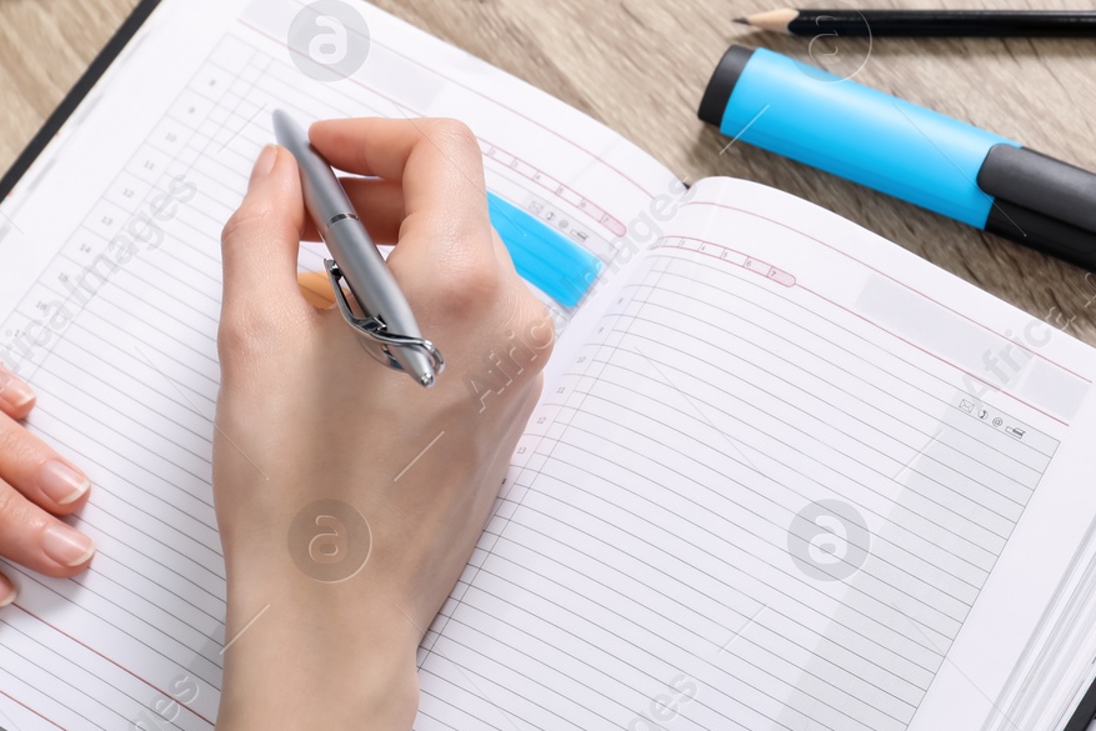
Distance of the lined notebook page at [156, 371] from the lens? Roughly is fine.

15 in

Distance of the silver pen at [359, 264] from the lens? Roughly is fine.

13 in

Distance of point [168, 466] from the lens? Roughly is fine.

14 in

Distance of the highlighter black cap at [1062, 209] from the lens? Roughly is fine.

15 in

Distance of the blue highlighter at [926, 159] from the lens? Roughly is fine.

15 in

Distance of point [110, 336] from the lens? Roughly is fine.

15 in

